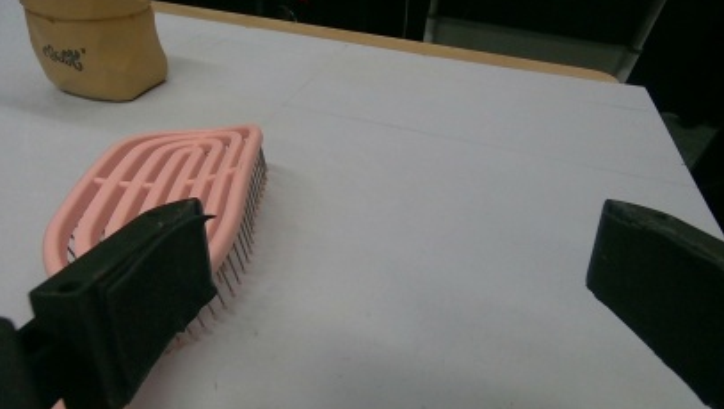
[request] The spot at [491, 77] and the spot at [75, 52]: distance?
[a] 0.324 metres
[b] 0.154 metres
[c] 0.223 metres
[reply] [a] 0.324 metres
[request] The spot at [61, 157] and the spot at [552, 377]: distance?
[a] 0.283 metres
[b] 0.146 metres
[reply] [a] 0.283 metres
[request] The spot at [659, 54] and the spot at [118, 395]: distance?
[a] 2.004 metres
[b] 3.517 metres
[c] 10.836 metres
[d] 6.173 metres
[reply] [a] 2.004 metres
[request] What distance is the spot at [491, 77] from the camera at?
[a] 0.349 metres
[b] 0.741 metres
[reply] [a] 0.349 metres
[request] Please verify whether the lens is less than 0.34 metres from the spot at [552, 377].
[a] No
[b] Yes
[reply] [b] Yes
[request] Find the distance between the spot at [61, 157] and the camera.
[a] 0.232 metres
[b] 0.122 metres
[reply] [a] 0.232 metres
